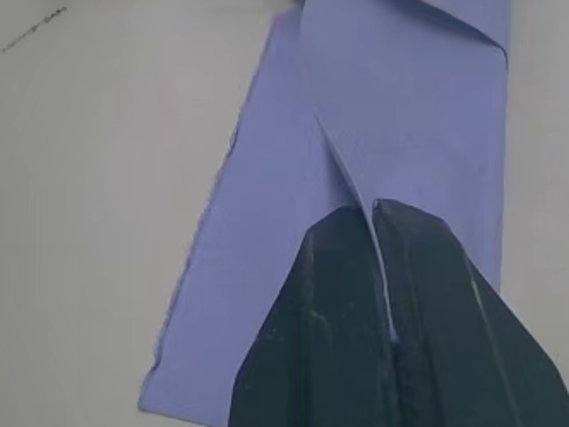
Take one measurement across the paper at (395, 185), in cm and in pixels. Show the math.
Physical size ≈ 4.6 cm
Edges: (239, 128), (499, 224)
Size in the image = √((499 - 239)² + (224 - 128)²) = 277 px
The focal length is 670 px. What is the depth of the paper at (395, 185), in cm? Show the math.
Distance from the camera = focal length · physical size / size in the image = 670 · 4.6 / 277 = 11.1 cm
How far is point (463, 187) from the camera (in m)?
0.107
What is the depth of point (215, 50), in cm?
12.3
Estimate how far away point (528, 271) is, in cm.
9.9
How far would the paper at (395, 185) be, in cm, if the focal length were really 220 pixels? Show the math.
Distance from the camera = focal length · physical size / size in the image = 220 · 4.6 / 277 = 3.7 cm
